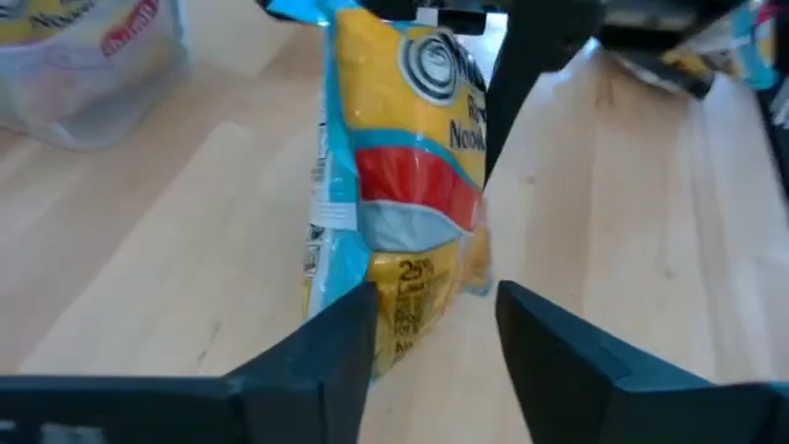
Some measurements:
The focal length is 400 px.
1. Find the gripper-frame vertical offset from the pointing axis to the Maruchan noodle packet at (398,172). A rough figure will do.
up: 3 cm
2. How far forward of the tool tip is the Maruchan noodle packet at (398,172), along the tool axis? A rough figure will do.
1 cm
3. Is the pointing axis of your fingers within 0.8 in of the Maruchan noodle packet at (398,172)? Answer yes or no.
no
